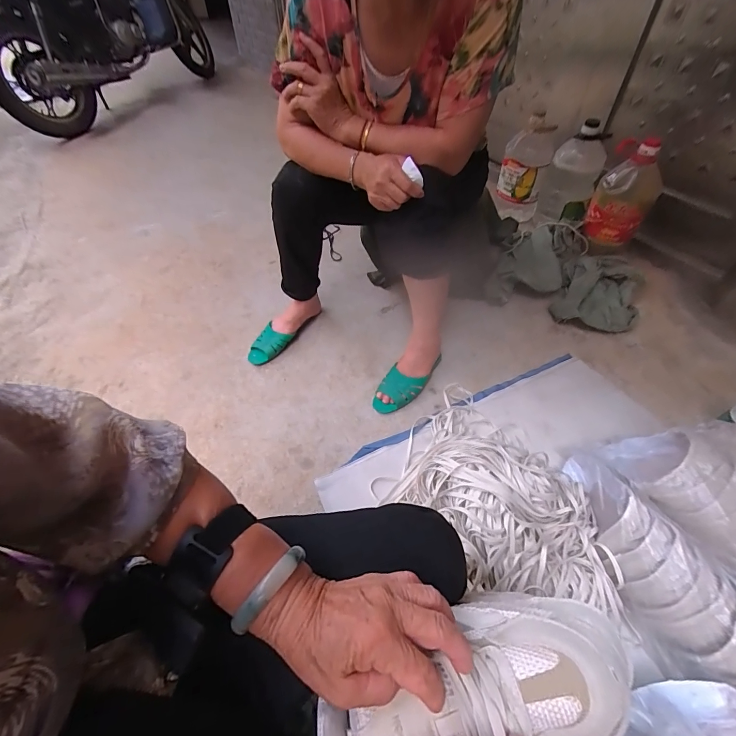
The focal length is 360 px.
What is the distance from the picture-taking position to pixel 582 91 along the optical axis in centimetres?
125.3

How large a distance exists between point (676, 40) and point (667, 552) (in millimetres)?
1350

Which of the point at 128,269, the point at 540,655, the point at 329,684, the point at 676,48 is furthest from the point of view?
the point at 128,269

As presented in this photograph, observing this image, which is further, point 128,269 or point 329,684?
point 128,269

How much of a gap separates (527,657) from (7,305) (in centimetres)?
177.5

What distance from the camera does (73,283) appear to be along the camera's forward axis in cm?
138.3

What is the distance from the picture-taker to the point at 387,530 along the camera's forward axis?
0.398 m

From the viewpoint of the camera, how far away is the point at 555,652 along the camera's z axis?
0.885 feet

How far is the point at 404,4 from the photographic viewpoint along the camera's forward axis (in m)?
0.541

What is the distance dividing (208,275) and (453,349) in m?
0.903

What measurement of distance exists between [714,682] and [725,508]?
0.776 feet

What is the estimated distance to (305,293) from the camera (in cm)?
101.4

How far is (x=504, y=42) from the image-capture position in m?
0.578

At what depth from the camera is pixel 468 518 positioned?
0.610 meters

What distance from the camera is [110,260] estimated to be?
144.6 cm

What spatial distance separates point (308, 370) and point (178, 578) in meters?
0.761

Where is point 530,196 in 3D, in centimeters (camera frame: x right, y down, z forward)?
(58.1, -61.5, 130.5)

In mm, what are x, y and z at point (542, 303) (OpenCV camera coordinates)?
(514, -191, 1075)

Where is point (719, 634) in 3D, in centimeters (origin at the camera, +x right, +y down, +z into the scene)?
(48.8, 37.0, 50.7)

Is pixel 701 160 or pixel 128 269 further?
pixel 128 269

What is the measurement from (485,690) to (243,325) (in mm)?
1059

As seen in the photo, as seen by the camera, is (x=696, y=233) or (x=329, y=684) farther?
(x=696, y=233)

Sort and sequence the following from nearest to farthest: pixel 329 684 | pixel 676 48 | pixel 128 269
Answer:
pixel 329 684 → pixel 676 48 → pixel 128 269
